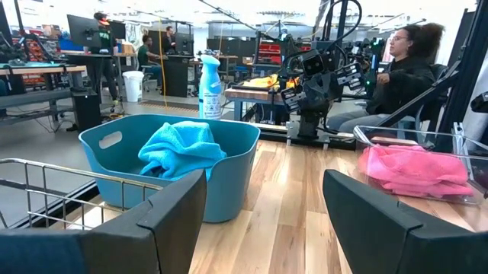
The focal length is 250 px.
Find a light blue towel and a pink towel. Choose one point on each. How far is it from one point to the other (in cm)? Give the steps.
Light blue towel: pixel (180, 151), depth ≈ 39.5 cm
Pink towel: pixel (412, 171), depth ≈ 47.2 cm
Offset across the image ≈ 42.9 cm
Depth offset = 47.2 − 39.5 = 7.7 cm
Distance = √(offset across the image² + depth offset²) = √(42.9² + 7.7²) = 43.6 cm
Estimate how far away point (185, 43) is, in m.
5.253
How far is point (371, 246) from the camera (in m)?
0.075
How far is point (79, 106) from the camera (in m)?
2.943
